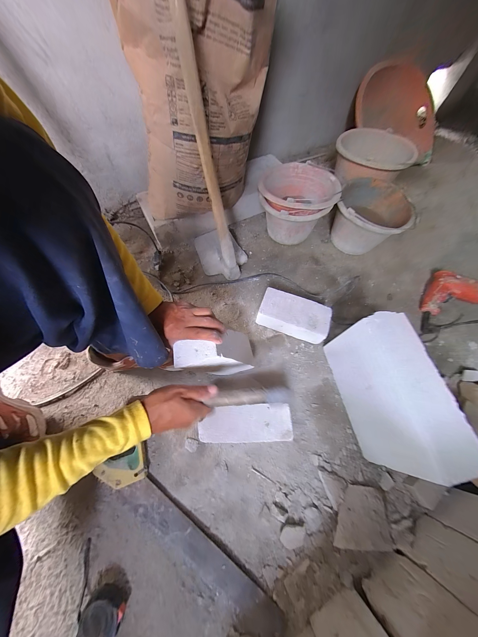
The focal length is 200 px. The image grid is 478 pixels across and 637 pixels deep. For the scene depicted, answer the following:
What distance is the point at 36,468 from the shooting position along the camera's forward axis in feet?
0.795

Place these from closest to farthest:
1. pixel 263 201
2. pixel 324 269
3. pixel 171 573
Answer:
pixel 171 573 < pixel 263 201 < pixel 324 269

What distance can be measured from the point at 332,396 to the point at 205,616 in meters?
0.498

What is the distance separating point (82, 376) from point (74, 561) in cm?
37.7

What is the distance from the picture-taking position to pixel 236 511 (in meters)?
0.443

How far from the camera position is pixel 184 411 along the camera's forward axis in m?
0.339

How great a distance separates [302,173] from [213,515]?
1.016m

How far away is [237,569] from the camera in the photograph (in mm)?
398

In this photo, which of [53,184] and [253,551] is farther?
[253,551]

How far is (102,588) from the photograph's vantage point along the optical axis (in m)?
0.376

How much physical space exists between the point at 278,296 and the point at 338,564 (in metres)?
0.597

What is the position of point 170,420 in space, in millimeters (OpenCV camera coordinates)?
(-113, 167, 330)

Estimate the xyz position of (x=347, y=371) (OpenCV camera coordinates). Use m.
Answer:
(0.267, 0.132, 0.498)

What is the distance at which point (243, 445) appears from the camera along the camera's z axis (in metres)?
0.496

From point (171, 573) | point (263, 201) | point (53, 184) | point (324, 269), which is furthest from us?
point (324, 269)

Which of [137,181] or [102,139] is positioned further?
[137,181]

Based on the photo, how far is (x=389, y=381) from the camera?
393 millimetres

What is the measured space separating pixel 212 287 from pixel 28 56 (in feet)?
2.405

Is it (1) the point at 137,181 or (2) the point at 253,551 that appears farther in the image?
(1) the point at 137,181

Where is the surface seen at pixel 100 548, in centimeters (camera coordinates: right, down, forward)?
(-28.5, 47.4, 41.6)

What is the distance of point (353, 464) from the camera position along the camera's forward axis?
48.5 cm

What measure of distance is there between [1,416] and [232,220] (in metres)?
0.865

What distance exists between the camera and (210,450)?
48.9 centimetres
